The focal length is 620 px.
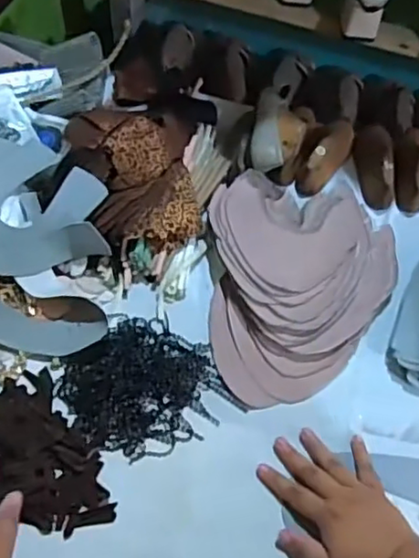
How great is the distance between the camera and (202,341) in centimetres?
72.3

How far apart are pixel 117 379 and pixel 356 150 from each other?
46.3 centimetres

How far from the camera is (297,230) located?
2.493ft

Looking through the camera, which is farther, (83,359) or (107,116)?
(107,116)

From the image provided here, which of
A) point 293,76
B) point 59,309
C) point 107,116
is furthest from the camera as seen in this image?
point 293,76

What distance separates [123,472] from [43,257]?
267mm

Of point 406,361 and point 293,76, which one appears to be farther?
point 293,76

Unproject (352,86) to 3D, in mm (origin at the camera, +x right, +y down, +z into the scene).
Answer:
(234, -314, 1016)

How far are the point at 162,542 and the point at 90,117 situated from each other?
51.0cm

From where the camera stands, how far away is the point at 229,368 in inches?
28.04

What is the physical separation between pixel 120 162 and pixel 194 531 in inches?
16.98

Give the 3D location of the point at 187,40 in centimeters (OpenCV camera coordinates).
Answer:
(-3.7, -40.6, 105.1)

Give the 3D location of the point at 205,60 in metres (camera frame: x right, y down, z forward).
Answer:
(-0.006, -0.354, 1.003)

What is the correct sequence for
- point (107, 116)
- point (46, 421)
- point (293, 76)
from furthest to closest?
point (293, 76) > point (107, 116) > point (46, 421)

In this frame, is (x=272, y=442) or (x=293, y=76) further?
(x=293, y=76)

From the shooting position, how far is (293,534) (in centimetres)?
61.0

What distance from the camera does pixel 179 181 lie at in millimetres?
767

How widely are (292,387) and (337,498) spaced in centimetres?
13.2

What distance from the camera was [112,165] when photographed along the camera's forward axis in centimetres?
76.5

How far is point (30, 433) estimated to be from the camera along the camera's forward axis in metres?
0.634

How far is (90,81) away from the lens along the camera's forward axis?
82.0 cm

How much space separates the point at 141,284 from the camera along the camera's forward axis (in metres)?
0.754

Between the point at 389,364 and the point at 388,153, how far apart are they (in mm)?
285
